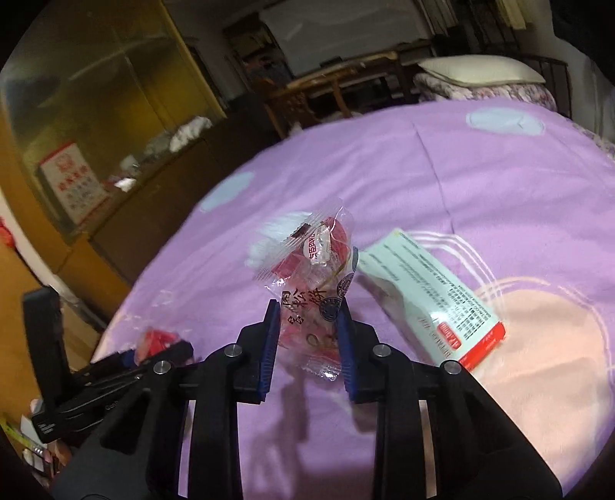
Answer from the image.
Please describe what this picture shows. A black gripper holds a small clear-and-red wrapped packet above a purple bedspread, with a white and red box lying nearby and a cluttered room behind.
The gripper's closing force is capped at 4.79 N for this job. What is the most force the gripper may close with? The gripper may close with at most 4.79 N.
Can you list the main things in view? Black gripper jaws, wrapped packet, white and red box, purple bedspread, pillow, wooden cabinet, wooden chair
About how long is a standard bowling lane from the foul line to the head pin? About 18.3 metres (60 feet)
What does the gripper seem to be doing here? Picking up a small wrapped packet
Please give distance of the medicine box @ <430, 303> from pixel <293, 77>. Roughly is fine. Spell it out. Three hundred thirty-three centimetres
